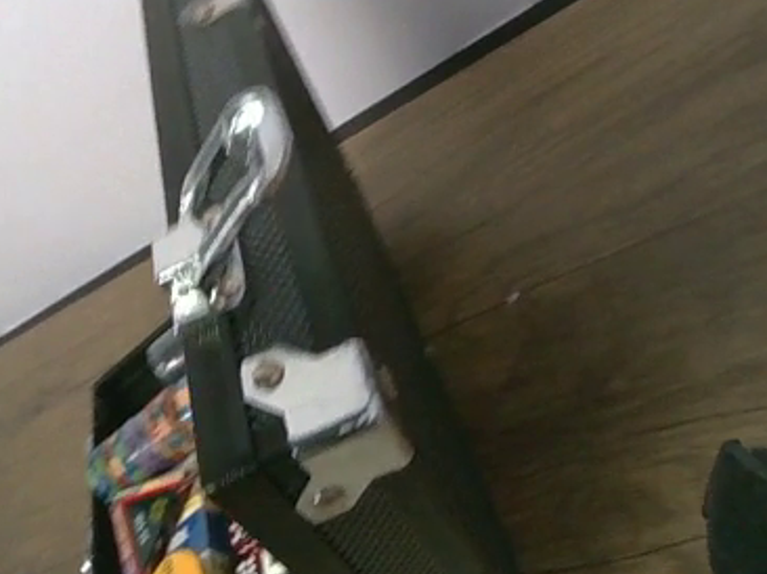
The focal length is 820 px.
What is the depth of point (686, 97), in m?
0.375
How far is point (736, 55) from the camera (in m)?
0.367
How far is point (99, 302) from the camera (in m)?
0.676
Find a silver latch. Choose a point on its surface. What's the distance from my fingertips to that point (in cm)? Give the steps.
Where the fingertips would meet: pixel (328, 498), depth ≈ 9.5 cm
Silver latch: pixel (348, 443), depth ≈ 12.7 cm
Forward = object depth - fingertip depth = 12.7 - 9.5 = 3.2 cm
Right of the fingertips ≈ 0.4 cm
Down from the fingertips ≈ 0.3 cm
Total distance = √(forward² + right² + down²) = √(3.2² + 0.4² + 0.3²) = 3.2 cm
